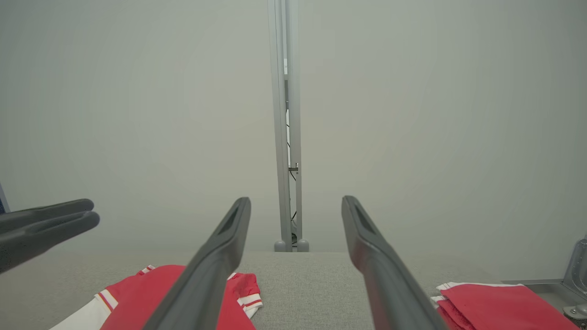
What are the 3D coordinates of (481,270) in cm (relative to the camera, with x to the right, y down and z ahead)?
(33.9, 15.7, 39.9)

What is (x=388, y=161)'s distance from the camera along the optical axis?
672mm

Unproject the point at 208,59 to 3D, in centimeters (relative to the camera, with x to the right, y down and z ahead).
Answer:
(-23.2, -33.8, 61.5)

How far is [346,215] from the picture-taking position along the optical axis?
0.097 metres

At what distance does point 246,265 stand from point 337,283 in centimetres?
16.8

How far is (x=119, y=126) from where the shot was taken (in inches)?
26.03

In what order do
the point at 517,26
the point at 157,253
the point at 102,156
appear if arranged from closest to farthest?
1. the point at 157,253
2. the point at 517,26
3. the point at 102,156

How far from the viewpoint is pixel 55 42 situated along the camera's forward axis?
600 millimetres

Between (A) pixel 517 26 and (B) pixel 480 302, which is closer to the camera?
(B) pixel 480 302

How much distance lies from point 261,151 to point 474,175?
640 mm

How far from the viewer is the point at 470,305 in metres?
0.259

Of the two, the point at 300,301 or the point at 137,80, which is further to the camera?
the point at 137,80

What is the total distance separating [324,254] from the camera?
0.457m

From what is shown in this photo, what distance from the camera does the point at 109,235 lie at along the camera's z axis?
2.478 ft

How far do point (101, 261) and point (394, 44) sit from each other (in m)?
0.844

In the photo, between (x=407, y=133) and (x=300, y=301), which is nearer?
(x=300, y=301)

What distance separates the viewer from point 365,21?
579mm

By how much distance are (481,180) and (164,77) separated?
3.179 ft

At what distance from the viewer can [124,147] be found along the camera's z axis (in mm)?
678

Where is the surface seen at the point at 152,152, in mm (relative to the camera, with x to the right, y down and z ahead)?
(-427, -93, 681)

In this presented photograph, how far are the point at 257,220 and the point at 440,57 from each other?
0.695 metres

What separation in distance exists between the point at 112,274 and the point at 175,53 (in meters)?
0.561

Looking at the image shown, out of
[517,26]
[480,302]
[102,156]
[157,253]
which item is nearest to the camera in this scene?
[480,302]
